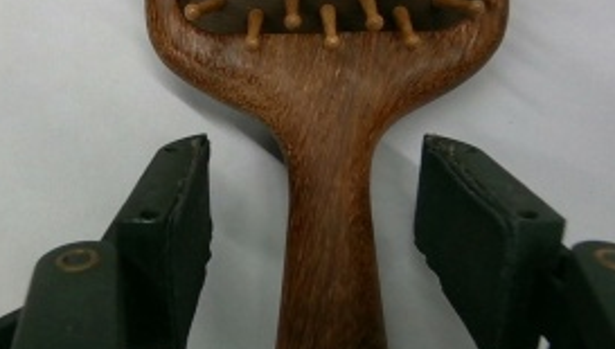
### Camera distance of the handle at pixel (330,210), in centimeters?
roughly 9 cm

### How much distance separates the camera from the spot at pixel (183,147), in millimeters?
roughly 89 mm

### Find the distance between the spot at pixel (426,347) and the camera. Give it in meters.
roughly 0.11 m

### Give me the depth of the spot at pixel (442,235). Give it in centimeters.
roughly 9 cm

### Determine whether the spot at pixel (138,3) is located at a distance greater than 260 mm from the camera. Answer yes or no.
no

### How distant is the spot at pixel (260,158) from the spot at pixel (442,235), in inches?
roughly 2 in

